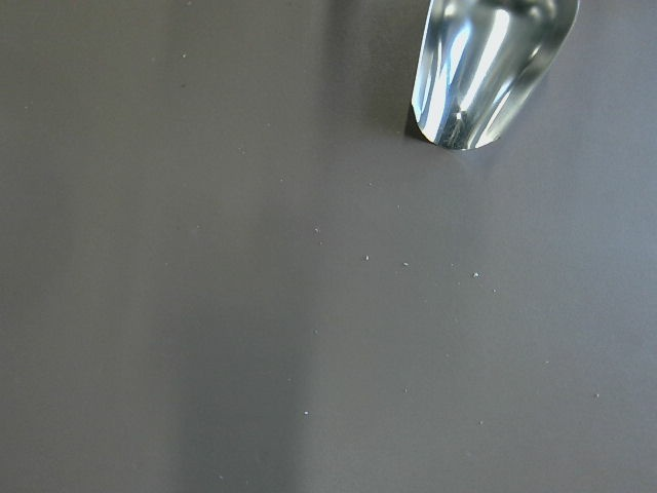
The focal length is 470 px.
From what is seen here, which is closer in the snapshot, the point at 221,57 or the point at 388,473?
the point at 388,473

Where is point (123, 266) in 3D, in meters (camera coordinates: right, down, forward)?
(-0.155, 0.016, 0.358)

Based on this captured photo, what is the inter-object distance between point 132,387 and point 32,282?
0.11 meters

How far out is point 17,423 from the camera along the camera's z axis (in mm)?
350

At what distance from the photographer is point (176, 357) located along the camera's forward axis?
0.35 meters

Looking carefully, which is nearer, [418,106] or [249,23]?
[418,106]

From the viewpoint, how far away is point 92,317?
0.35 metres

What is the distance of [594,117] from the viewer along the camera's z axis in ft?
1.18

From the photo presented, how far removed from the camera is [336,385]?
34.9cm

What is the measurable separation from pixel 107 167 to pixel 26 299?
0.12 meters

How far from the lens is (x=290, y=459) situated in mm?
346

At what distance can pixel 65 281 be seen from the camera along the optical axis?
35.8 cm

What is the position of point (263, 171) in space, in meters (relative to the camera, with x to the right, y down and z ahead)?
(-0.051, -0.056, 0.362)

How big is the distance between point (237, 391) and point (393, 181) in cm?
19.5

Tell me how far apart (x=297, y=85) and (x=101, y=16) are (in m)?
0.17

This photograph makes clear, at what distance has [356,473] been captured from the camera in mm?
344

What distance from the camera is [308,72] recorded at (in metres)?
0.37

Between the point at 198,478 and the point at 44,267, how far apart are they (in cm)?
19.5

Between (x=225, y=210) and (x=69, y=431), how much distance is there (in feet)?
0.66

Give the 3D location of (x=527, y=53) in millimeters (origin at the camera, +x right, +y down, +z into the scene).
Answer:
(141, -137, 339)

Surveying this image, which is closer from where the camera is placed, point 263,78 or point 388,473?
point 388,473
